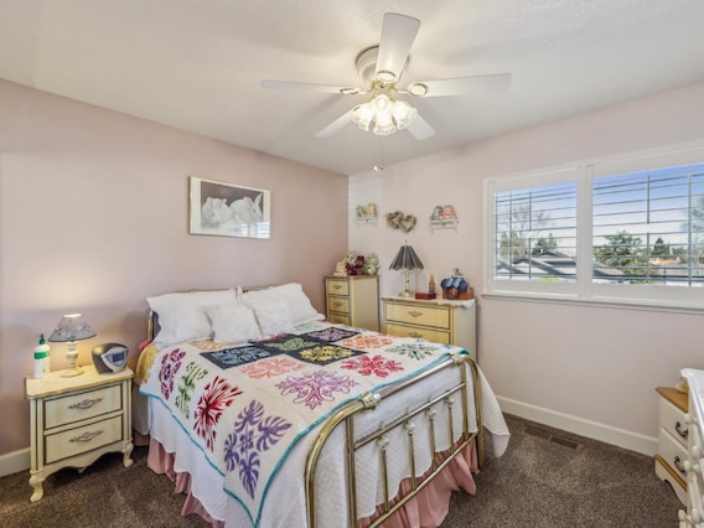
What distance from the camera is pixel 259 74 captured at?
2.04 metres

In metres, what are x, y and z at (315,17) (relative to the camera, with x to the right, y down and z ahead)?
(-0.17, -1.16, 1.56)

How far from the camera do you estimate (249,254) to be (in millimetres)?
3379

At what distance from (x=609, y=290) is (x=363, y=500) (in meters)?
2.29

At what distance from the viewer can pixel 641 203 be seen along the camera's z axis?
2.27 meters

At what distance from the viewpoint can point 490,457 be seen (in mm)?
2253

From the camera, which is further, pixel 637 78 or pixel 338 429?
pixel 637 78

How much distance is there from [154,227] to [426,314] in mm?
2476

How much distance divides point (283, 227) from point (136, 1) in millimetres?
2298

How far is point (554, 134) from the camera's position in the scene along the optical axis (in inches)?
105

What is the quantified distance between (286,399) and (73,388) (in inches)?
60.0

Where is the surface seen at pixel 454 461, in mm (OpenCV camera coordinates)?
(592, 1138, 1874)

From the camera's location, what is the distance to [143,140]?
270 cm

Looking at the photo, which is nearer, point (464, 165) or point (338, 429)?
point (338, 429)

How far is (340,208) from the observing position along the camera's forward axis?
14.0ft

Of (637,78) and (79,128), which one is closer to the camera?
(637,78)

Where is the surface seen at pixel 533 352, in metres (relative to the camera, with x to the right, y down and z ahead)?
(1.57, 0.76, 2.78)

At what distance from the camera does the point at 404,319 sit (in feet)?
10.6

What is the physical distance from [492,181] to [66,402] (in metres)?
3.57

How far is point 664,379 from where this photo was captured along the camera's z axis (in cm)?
220

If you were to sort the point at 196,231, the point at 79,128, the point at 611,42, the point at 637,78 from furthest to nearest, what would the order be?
the point at 196,231
the point at 79,128
the point at 637,78
the point at 611,42

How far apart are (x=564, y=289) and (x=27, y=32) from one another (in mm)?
3771

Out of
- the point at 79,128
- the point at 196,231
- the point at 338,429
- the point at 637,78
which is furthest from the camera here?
the point at 196,231
